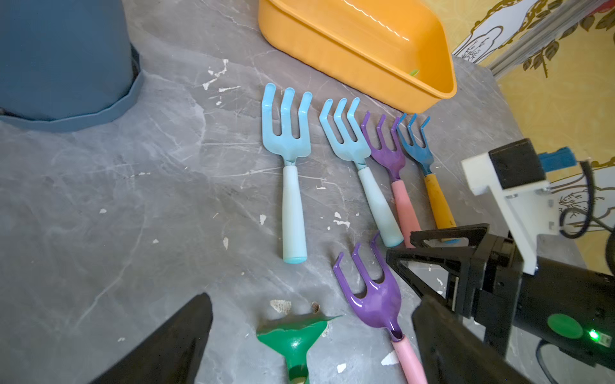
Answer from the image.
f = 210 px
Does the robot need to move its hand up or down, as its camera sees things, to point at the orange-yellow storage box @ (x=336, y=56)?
up
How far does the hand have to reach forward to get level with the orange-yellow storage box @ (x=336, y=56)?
~29.9 cm
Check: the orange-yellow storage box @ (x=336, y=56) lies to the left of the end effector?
no
